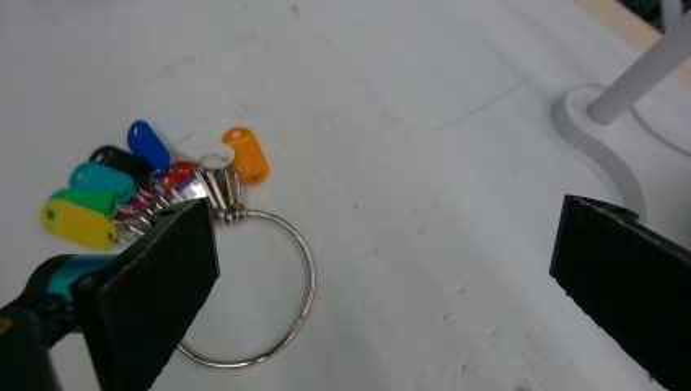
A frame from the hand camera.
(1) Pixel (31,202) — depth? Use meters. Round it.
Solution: About 0.21 m
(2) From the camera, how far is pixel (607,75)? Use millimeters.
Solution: About 296 mm
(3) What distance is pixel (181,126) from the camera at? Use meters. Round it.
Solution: About 0.24 m
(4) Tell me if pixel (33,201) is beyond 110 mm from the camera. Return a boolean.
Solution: True
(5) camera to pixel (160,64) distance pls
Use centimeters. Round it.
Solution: About 27 cm
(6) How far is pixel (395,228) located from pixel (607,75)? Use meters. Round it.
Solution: About 0.24 m
